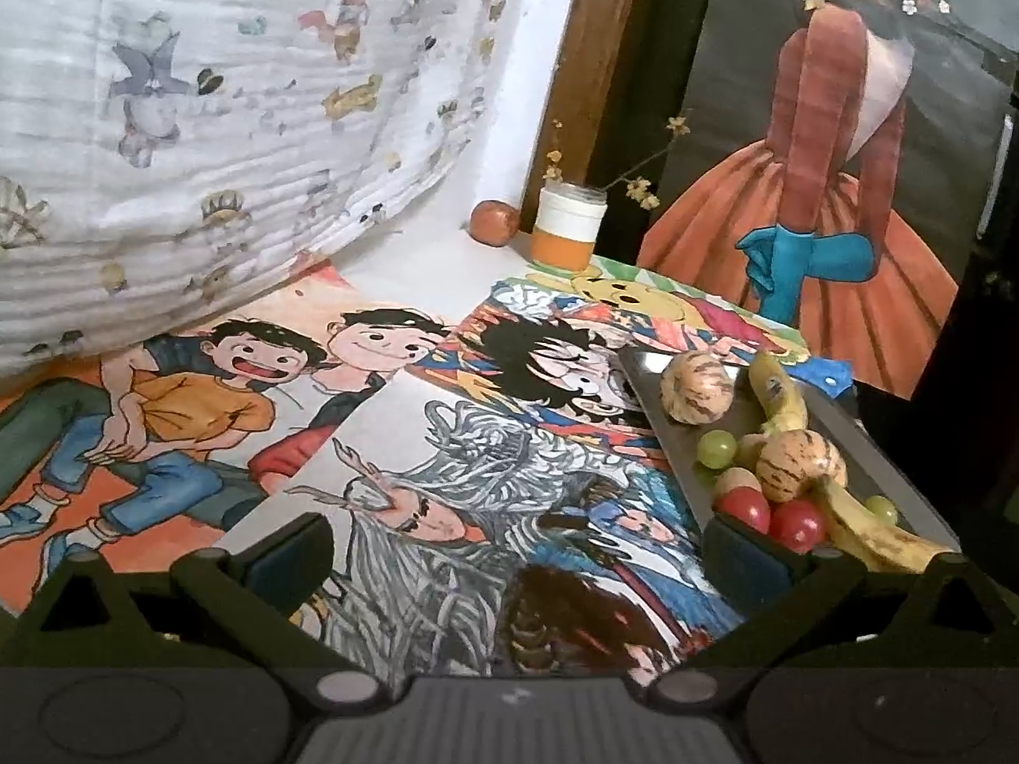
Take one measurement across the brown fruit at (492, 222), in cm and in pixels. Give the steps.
Real size ~ 6.3 cm
Edges: (471, 217), (517, 229)
Size in the image = sqrt((517 - 471)**2 + (229 - 217)**2) = 48 px
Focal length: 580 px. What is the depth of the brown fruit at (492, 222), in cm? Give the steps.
Distance from the camera = focal length * real size / size in the image = 580 * 6.3 / 48 = 76.1 cm
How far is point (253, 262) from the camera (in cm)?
34.5
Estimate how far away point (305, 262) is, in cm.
41.1
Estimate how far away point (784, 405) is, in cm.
39.7
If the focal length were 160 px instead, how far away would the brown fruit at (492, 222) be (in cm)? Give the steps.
Distance from the camera = focal length * real size / size in the image = 160 * 6.3 / 48 = 21.0 cm
